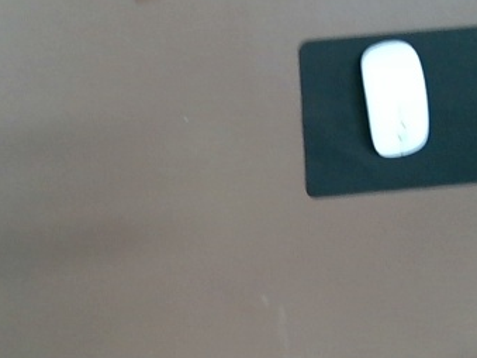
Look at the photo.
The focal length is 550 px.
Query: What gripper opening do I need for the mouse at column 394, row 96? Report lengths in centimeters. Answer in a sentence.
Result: The breadth of the mouse at column 394, row 96 is about 6.0 cm.
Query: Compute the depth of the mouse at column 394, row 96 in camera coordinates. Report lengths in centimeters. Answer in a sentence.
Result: Along the camera's viewing axis, the mouse at column 394, row 96 is 53.7 cm out.
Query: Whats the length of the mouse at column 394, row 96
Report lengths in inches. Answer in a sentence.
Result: The estimate for the length of the mouse at column 394, row 96 is 4.6 in.
